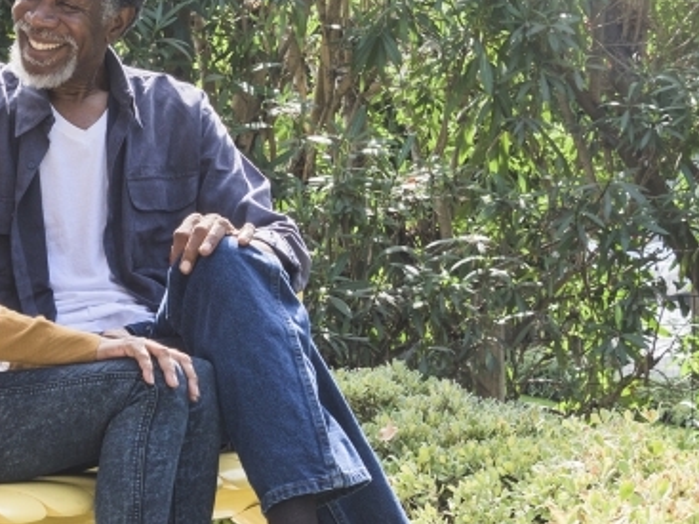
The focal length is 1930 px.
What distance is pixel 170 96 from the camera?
2.78m

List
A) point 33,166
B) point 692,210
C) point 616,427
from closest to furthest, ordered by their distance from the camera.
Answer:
1. point 33,166
2. point 616,427
3. point 692,210

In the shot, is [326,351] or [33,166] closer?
[33,166]

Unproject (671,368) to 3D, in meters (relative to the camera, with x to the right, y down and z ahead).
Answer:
(0.94, 0.32, 6.05)

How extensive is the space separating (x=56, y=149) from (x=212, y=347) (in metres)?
0.64

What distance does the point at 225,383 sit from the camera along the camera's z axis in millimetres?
2140

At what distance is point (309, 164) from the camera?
5.38 metres

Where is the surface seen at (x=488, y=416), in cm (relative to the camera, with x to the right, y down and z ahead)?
(25, 28, 362)

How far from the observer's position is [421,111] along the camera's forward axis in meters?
5.41

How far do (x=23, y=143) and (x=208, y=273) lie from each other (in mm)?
563

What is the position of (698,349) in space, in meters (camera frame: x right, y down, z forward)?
(0.91, 0.23, 5.41)

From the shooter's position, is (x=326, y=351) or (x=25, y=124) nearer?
(x=25, y=124)

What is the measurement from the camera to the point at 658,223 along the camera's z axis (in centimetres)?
498

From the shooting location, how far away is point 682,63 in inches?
204

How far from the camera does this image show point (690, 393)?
560 centimetres

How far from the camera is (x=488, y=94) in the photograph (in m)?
5.00

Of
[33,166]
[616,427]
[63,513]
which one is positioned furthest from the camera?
[616,427]

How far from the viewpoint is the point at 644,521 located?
2.33m

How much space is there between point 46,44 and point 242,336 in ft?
2.43

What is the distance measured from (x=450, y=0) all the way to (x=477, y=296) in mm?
765

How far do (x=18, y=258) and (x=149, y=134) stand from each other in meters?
0.26

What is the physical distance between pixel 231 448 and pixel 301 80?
10.6 feet

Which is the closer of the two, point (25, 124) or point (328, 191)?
point (25, 124)
